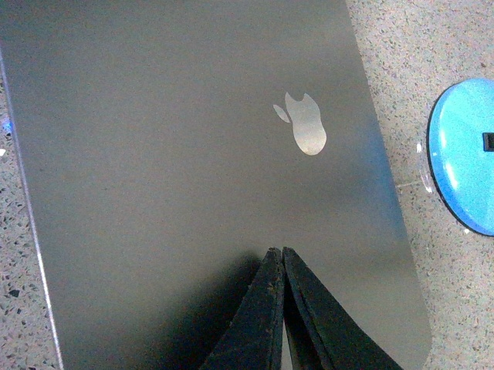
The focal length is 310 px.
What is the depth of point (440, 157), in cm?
23.8
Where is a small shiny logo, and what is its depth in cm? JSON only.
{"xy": [312, 142], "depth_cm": 13.2}
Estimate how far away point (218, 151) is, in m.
0.10
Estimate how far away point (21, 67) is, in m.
0.07
